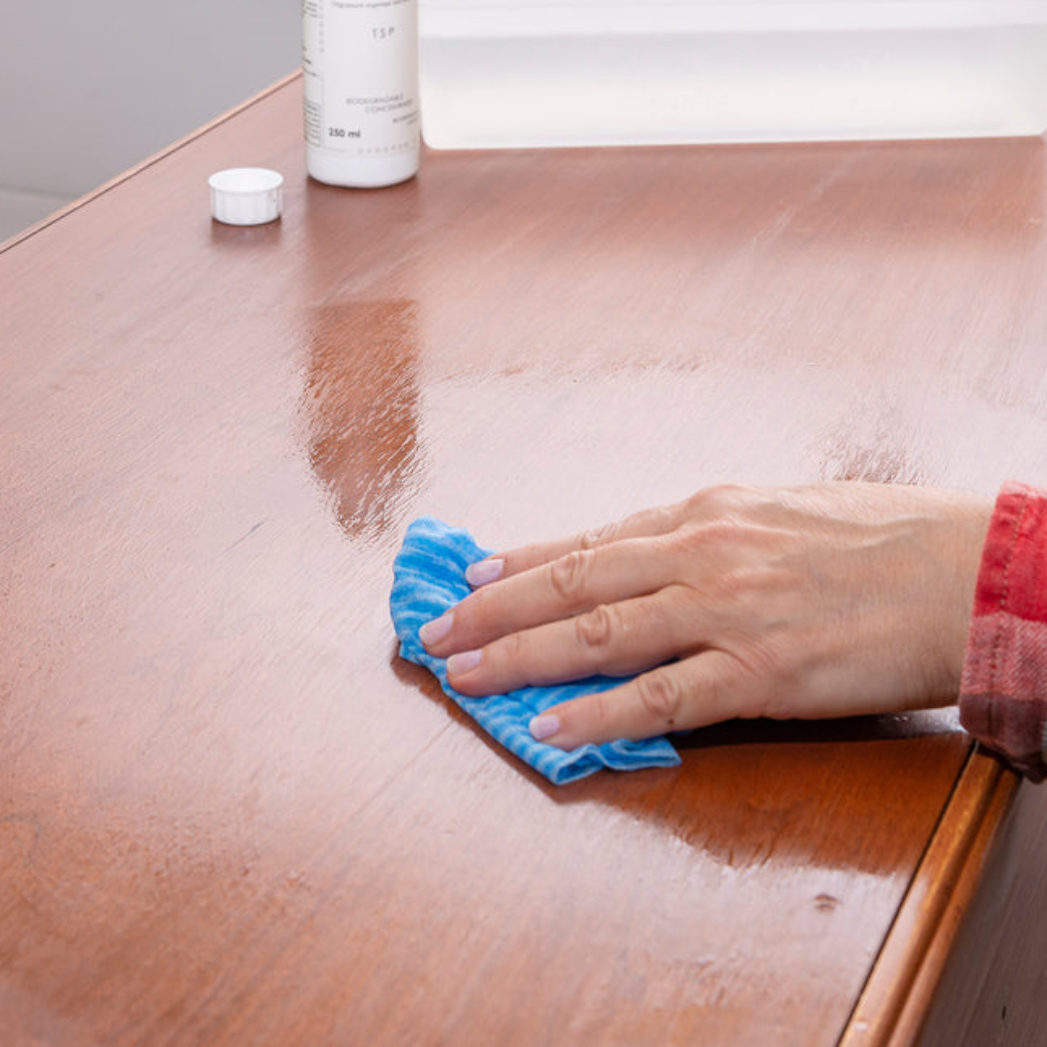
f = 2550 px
What distance separates the spot at pixel (457, 286) from the camera (millimetres)? Number only.
1040
What distance separates the blue cleaning cloth near (519, 707) from the camera (millimetres)? Number only.
795
What distance separates the spot at pixel (577, 76) from the camera (millimetres)? Number only.
1164
